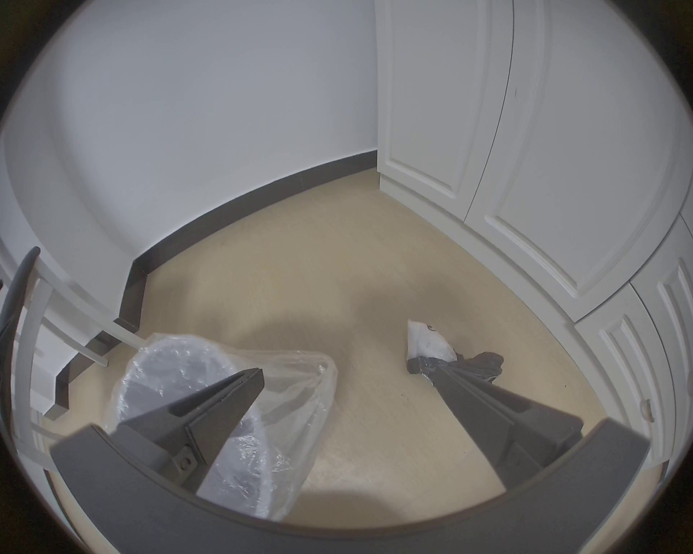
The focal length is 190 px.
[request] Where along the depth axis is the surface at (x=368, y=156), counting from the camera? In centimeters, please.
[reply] 82.5 cm
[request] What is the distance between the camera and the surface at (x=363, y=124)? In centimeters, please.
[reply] 69.1 cm
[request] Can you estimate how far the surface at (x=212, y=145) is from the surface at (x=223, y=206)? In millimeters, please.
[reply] 234 mm
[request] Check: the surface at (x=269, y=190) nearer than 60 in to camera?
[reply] yes
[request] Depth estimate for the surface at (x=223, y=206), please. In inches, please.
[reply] 24.6 in
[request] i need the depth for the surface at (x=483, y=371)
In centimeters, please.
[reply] 22.8 cm
